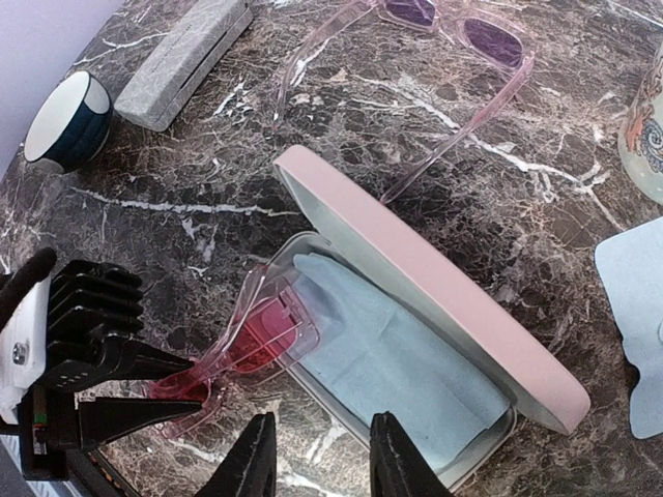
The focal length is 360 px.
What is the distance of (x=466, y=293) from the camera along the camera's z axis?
0.108 meters

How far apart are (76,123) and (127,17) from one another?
1.067ft

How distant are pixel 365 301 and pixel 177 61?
268mm

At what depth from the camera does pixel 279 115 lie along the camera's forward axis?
0.855ft

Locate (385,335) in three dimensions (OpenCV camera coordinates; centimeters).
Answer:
(3.3, 4.4, 17.5)

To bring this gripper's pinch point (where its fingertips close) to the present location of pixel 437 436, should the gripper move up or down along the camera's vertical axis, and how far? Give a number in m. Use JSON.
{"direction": "down", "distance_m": 0.046}

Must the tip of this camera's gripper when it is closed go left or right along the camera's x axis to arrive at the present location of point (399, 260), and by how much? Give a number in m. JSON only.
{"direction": "right", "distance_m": 0.026}

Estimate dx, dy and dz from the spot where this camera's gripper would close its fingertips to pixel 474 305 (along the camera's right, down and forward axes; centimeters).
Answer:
(4.9, -3.4, 1.3)

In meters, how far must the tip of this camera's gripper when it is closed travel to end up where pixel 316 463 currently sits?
0.112

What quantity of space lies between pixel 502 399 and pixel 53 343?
17.6cm

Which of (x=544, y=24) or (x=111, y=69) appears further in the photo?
(x=111, y=69)

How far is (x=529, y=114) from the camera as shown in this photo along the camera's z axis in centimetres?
20.5

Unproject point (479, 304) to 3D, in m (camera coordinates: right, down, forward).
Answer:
(0.051, 0.018, 0.106)

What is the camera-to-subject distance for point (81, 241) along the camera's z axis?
0.290 meters

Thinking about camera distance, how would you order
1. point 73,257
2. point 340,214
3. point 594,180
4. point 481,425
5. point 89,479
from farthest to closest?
point 73,257
point 89,479
point 594,180
point 481,425
point 340,214

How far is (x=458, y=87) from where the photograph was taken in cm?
22.6

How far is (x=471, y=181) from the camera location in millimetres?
204

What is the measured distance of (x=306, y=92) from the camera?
0.261 m

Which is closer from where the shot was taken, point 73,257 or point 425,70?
point 425,70

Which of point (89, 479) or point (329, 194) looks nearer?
point (329, 194)

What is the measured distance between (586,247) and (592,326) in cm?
4.7

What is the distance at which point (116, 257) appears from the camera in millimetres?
268

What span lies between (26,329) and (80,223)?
0.273 m

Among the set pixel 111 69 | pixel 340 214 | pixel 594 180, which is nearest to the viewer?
pixel 340 214

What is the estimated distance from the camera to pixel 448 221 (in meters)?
0.201

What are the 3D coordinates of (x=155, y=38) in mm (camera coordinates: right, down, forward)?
(-214, -271, 369)

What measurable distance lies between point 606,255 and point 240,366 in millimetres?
234
